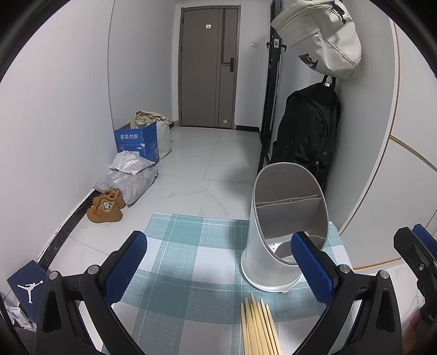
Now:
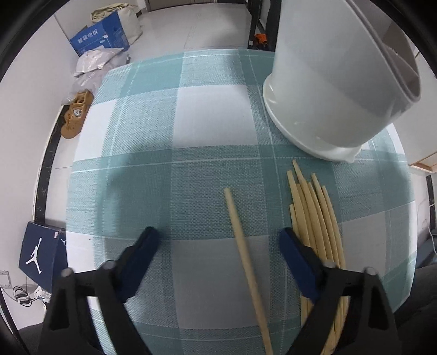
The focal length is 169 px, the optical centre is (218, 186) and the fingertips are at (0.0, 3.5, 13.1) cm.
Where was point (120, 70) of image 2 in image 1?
[163, 217]
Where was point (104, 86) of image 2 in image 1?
[152, 225]
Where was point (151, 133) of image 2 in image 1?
[181, 269]
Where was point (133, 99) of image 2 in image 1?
[172, 245]
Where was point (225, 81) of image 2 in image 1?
[224, 246]
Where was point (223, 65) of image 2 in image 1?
[225, 233]
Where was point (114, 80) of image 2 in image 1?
[159, 223]
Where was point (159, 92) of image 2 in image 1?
[187, 246]
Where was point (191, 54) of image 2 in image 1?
[207, 221]
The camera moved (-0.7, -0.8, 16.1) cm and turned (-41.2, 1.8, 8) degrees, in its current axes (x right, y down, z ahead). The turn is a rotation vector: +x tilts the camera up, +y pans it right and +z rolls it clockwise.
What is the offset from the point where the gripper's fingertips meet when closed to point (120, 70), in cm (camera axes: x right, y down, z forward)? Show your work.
In image 1: (163, 217)
Lens distortion: too large to triangulate
Depth by eye ≈ 16.6 cm
Right of the camera ≈ -13.8 cm
Down from the camera ≈ -16.3 cm
From the fingertips = (right, down, depth) − fingertips = (-13.8, -16.3, 16.6) − (0.0, 3.5, 13.1) = (-13.8, -19.8, 3.5) cm
If I closed now, would that point be between the fingertips? no
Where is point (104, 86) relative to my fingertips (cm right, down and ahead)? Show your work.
In image 1: (152, 225)
Lens distortion: too large to triangulate
Depth by eye ≈ 15.9 cm
Right of the camera ≈ -15.4 cm
Down from the camera ≈ -13.5 cm
From the fingertips = (right, down, depth) − fingertips = (-15.4, -13.5, 15.9) − (0.0, 3.5, 13.1) = (-15.4, -17.0, 2.8) cm
If I closed now, would that point be between the fingertips? no
